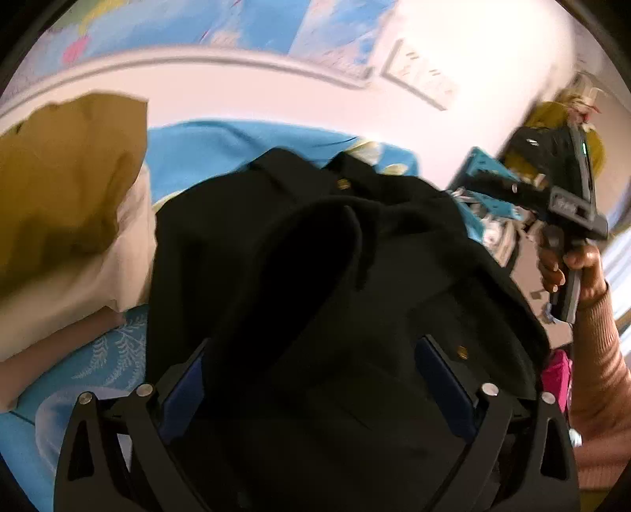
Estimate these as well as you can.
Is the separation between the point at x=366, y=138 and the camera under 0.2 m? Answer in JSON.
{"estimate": false}
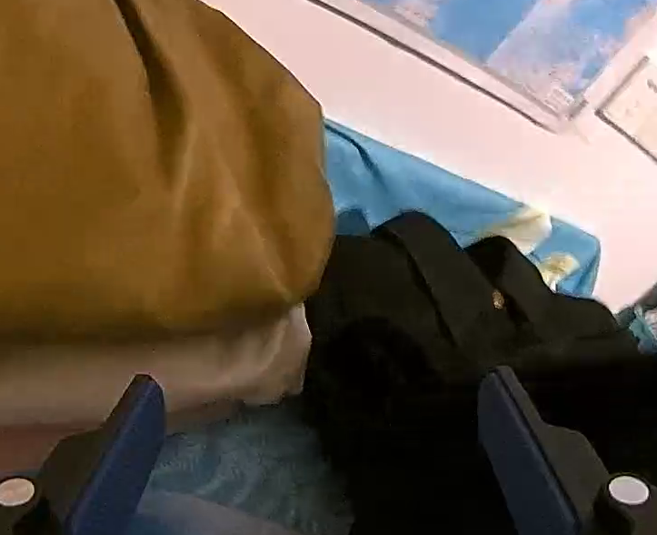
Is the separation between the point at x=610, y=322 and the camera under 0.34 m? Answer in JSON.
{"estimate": false}
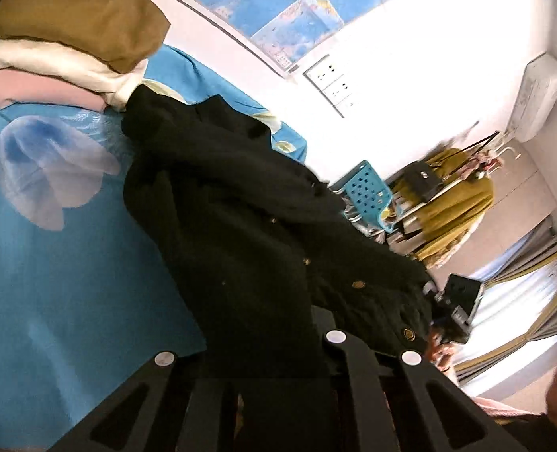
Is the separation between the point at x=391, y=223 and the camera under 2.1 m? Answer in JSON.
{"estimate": true}
